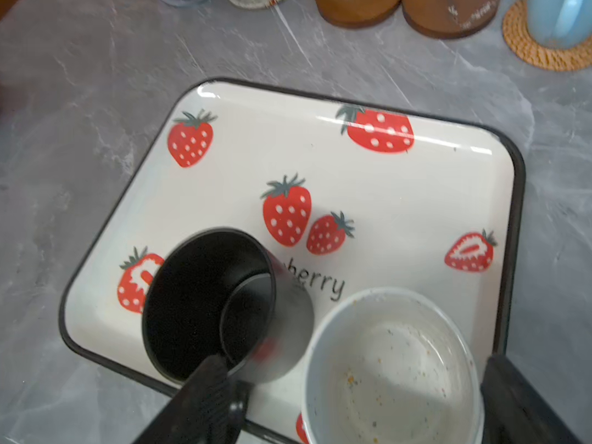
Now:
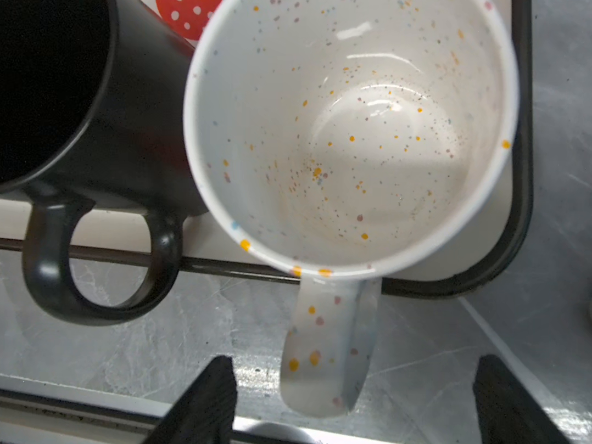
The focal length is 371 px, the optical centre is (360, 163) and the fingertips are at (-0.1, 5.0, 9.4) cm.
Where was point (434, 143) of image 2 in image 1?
[434, 381]
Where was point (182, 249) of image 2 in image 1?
[245, 413]
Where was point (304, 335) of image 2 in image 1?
out of view
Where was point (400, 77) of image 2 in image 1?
[419, 326]
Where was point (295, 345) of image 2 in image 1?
out of view
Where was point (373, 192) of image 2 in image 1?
[386, 407]
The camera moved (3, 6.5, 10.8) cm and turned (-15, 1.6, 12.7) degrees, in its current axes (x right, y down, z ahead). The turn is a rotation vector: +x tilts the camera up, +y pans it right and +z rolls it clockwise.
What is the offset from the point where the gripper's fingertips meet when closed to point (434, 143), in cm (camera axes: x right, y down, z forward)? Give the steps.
Match in image 1: (434, 381)
Lens distortion: small, but non-square pixels can throw off triangulation
Depth ≈ 17.6 cm
Right of the camera = (x − centre x) × depth / focal length = (434 − 360) × 17.6 / 371 = 3.5 cm
Down from the camera = (y − centre y) × depth / focal length = (143 − 163) × 17.6 / 371 = -0.9 cm
Offset = (right, down, depth) − fingertips = (3.5, -0.9, 17.6) − (-0.1, 5.0, 9.4) = (3.6, -5.9, 8.2) cm
Is that point where the fingertips would close? no
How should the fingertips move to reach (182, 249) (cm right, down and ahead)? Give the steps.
Match in image 1: (245, 413)
Lens distortion: small
Without the rotation = (245, 413) rotated by (15, -1.6, -12.7) degrees = (290, 309)
Shift in x = 290 − 182 = 108 px
Pixels from centre = 290 − 360 = -70 px
Depth = (focal length × move right − pixels from centre × move ahead) / shift = (371 × 3 − (-70) × 10.8) / 108 = (1113 − (-756)) / 108 = 1869 / 108 = 17.3 cm
Right of the camera ≈ -8.3 cm
Down from the camera ≈ 3.8 cm
Offset = (right, down, depth) − fingertips = (-8.3, 3.8, 17.3) − (-0.1, 5.0, 9.4) = (-8.2, -1.2, 7.9) cm
Is that point where the fingertips would close? no
